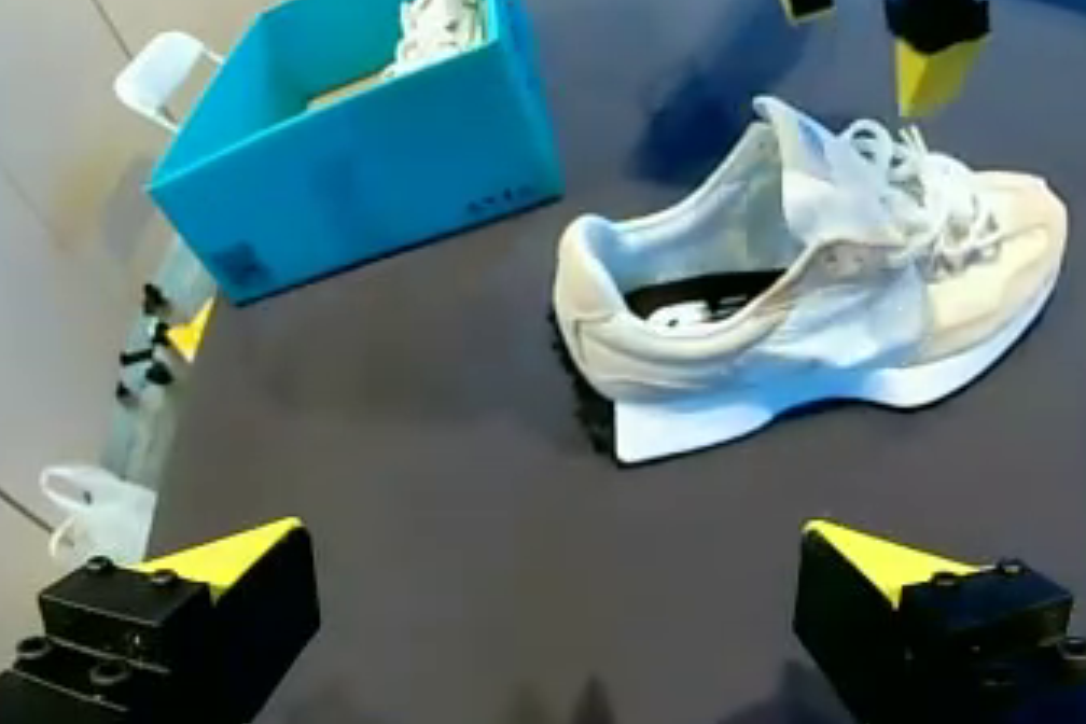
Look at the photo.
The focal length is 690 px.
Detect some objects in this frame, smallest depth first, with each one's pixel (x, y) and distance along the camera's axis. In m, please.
1. white sneaker: [867, 263], 0.269 m
2. white chair: [166, 59], 1.616 m

